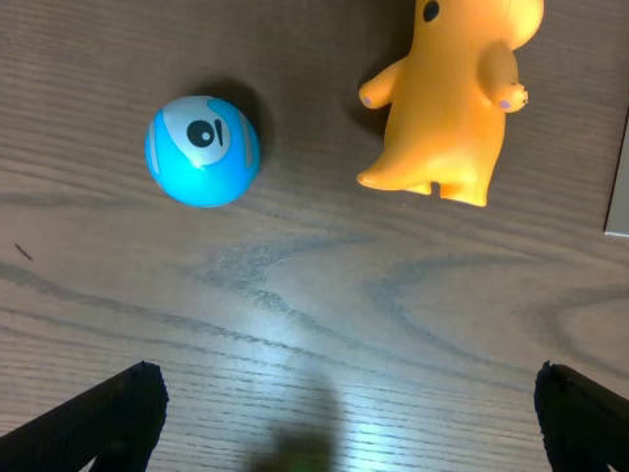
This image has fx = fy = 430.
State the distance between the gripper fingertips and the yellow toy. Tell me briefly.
About 16.0 cm straight-line.
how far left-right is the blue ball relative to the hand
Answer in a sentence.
I'd say 6.9 cm to the left.
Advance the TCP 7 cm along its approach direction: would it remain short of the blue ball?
Yes.
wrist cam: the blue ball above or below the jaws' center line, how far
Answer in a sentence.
Offset is 2.4 cm up.
